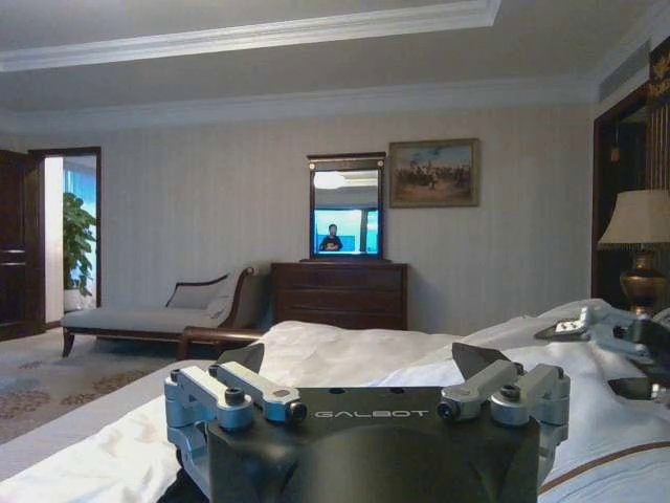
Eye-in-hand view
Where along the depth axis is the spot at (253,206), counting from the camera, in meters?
4.059 meters.
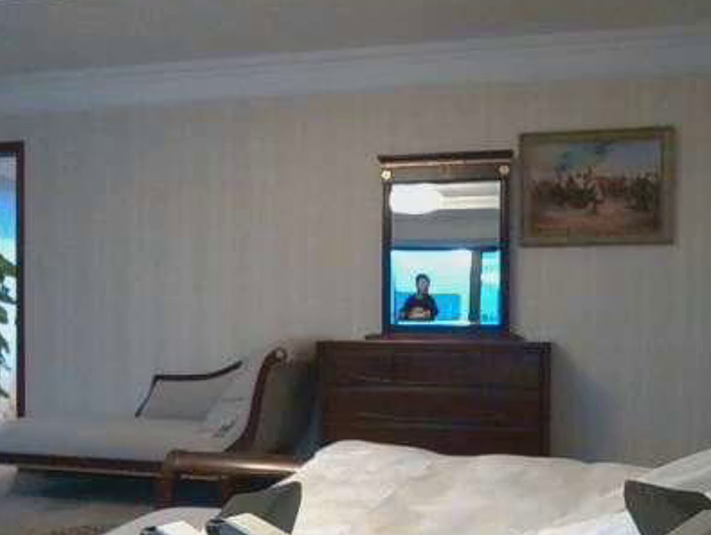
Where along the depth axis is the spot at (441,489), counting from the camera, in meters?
1.443 meters.
